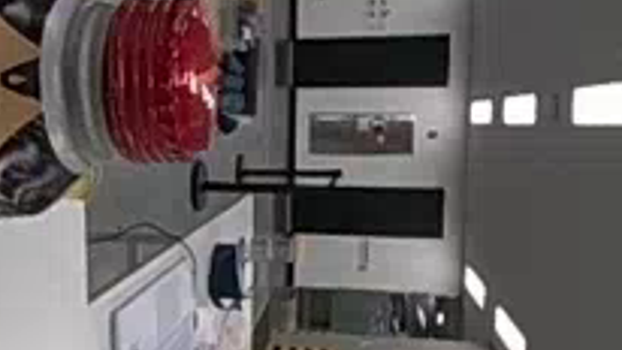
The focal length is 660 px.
If I drew a straight line from point (x=457, y=104) to point (x=538, y=137), how long would it be?
a. 3.6 m
b. 0.4 m
c. 1.7 m
d. 0.8 m
a
Looking at this photo, what's the depth of point (x=415, y=149)?
a. 4.7 m
b. 48.5 m
c. 22.2 m
d. 10.2 m
d
nearer the camera? point (x=538, y=137) or point (x=454, y=318)
a. point (x=454, y=318)
b. point (x=538, y=137)
b
How far is point (x=457, y=104) from me, looking through this camera?
a. 20.7 m
b. 10.1 m
b
Could you estimate how far point (x=276, y=348) is from the camera?
a. 8.0 m
b. 3.6 m
a
